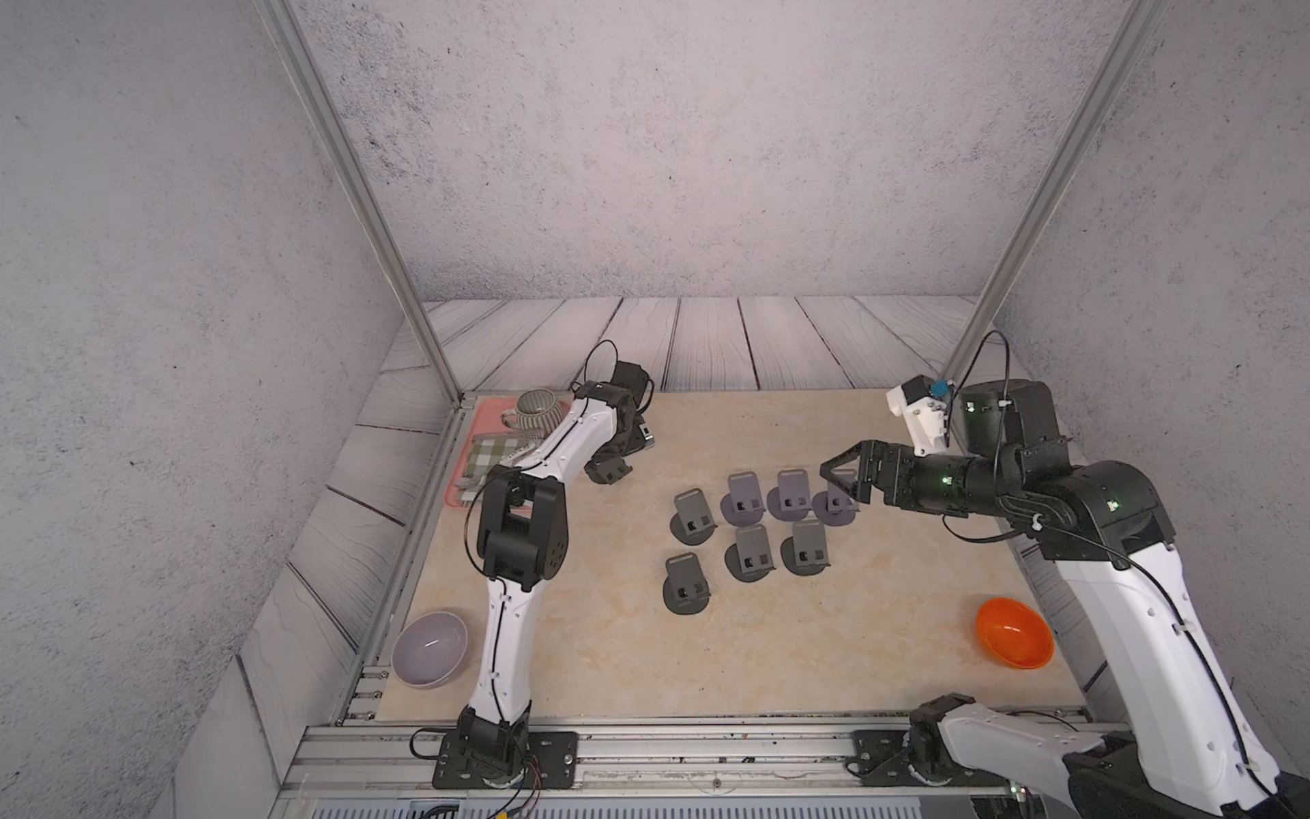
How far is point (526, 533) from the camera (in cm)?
60.4
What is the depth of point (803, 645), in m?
0.857
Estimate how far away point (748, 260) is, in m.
1.022
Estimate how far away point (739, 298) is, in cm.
108.6
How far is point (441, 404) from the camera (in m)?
1.242
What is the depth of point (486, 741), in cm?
64.3
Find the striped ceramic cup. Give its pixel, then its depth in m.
(533, 409), 1.180 m
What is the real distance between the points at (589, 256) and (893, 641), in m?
0.888
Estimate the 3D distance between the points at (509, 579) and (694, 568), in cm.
35.6
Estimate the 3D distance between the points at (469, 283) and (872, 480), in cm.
88.3
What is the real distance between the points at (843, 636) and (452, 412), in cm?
99.8
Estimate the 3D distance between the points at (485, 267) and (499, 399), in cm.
33.7
